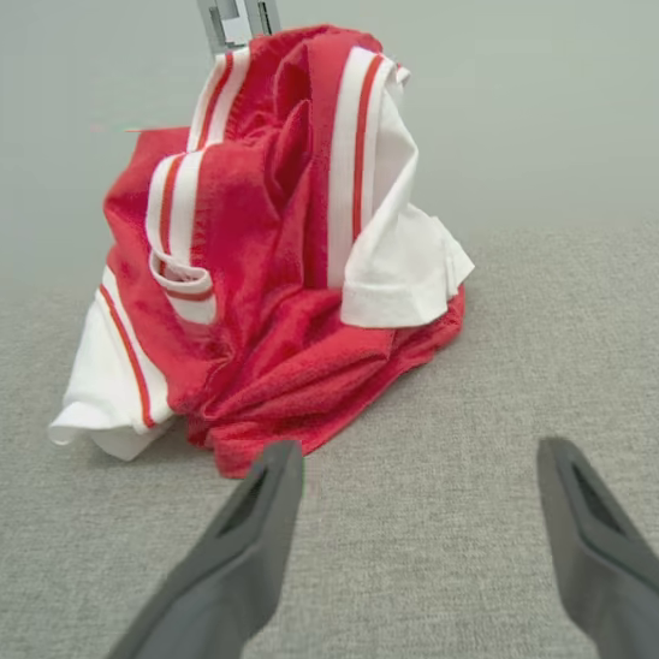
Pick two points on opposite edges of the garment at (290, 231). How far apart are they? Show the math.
Physical size ≈ 18.6 cm
Edges: (230, 476), (341, 28)
Size in the image = √((341 − 230)² + (476 − 28)²) = 462 px
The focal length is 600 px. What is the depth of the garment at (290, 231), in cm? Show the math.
Depth = focal length × physical size / size in the image = 600 × 18.6 / 462 = 24.2 cm
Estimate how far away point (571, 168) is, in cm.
69.6
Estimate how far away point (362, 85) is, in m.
0.227
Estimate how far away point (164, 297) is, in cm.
23.2
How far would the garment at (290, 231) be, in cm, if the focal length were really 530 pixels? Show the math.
Depth = focal length × physical size / size in the image = 530 × 18.6 / 462 = 21.3 cm
